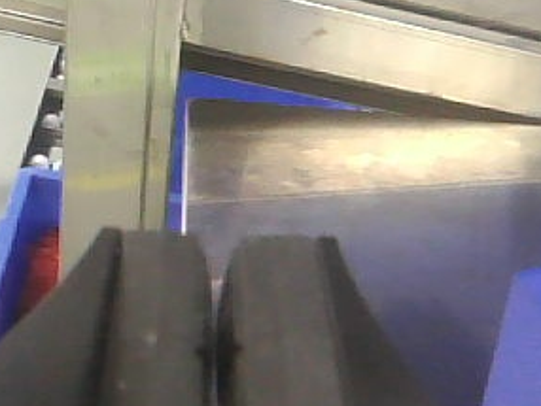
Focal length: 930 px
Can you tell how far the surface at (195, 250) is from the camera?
Roughly 11.0 centimeters
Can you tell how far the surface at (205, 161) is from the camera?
Roughly 50.3 centimeters
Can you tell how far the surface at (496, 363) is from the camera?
Roughly 30.3 centimeters
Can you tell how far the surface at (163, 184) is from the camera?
Roughly 52.9 centimeters
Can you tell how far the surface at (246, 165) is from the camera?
Roughly 50.3 centimeters
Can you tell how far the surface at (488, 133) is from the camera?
Roughly 57.9 centimeters
